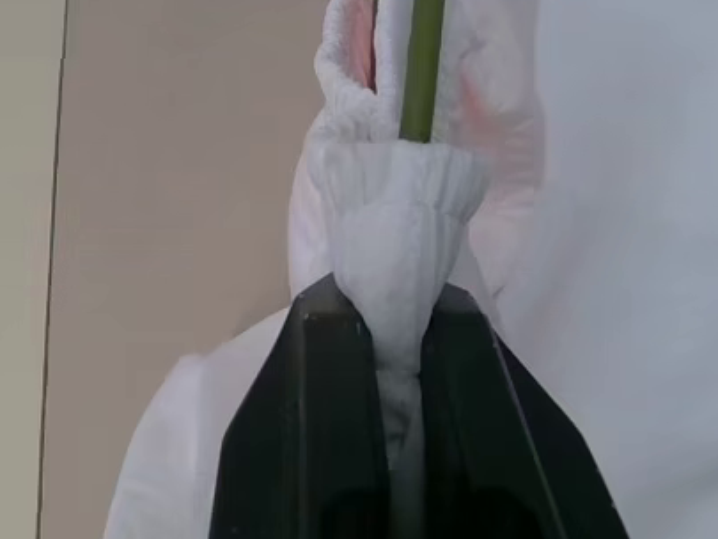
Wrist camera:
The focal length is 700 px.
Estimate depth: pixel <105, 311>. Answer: About 27.1 centimetres.
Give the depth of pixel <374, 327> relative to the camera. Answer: About 7.5 centimetres.
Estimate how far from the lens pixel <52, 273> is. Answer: About 28.6 centimetres.
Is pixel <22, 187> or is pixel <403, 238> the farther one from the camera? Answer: Pixel <22, 187>.
